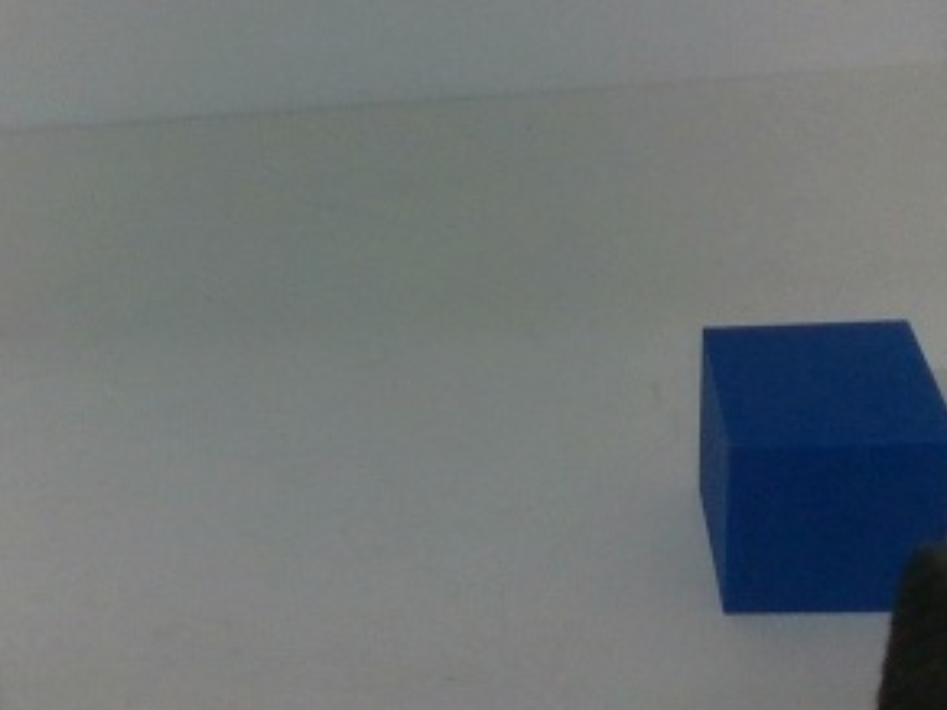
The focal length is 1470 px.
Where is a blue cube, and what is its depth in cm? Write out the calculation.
Pixel: (824, 460)
Endpoints: (827, 322), (836, 609)
Size in the image = √((836 − 827)² + (609 − 322)²) = 287 px
Physical size ≈ 6.8 cm
Depth = focal length × physical size ÷ size in the image = 1470 × 6.8 ÷ 287 = 34.8 cm
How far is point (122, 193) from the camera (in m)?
0.589
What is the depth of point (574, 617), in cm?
35.6
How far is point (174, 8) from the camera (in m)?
0.626
